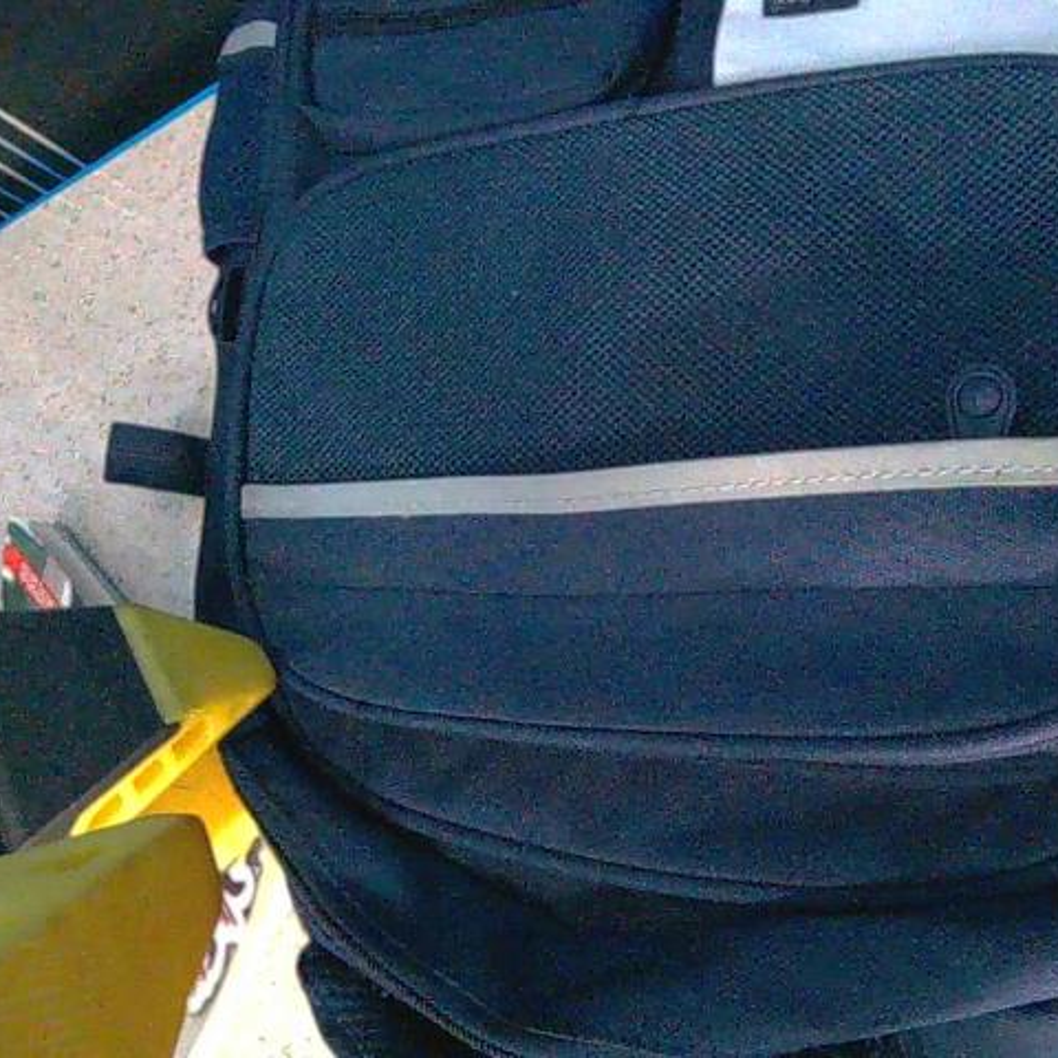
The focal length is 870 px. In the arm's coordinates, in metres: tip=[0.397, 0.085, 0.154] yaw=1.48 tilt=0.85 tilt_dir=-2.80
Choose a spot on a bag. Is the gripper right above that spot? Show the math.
Bag: pixel (763, 497)
Where the gripper would land: (854, 827)
Error right in the image: about -0.009 m
Error up in the image: about 0.066 m
Image right, in the arm's axes = (cos(yaw), sin(yaw)) = (cos(1.48), sin(1.48)) = (0.091, 0.996)
Image up, in the arm's axes = (-sin(yaw), cos(yaw)) = (-0.996, 0.091)
Move = error right * image right + error up * image up = -0.009 * (0.091, 0.996) + 0.066 * (-0.996, 0.091) = (-0.067, -0.003) m
Goal = tip + move = (0.397, 0.085) + (-0.067, -0.003) = (0.330, 0.082) m
Length of the move = sqrt((-0.067)^2 + (-0.003)^2) = 0.067 m
Lined up (within 0.02 m)? 0.067 >= 0.02, so no
